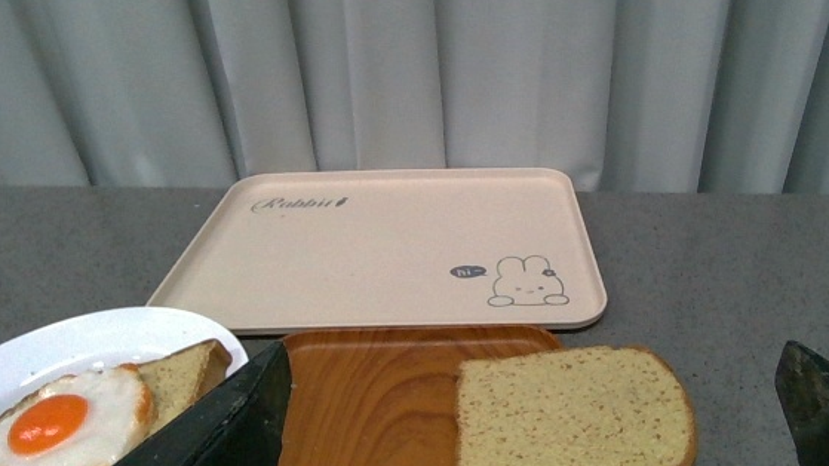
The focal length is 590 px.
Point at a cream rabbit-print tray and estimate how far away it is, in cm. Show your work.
Position in the image: (378, 247)
Edge pixels: (182, 255), (591, 247)
Span in the image = sqrt((591 - 182)**2 + (255 - 247)**2) = 409 px
Real span ~ 37.6 cm
Distance from the camera = focal length * real span / span in the image = 590 * 37.6 / 409 = 54.2 cm
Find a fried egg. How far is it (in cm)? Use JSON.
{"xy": [68, 431], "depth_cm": 32.5}
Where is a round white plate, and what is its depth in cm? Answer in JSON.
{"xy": [106, 339], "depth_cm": 43.1}
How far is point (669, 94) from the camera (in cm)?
60.6
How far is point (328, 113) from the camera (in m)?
0.641
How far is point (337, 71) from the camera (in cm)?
61.4
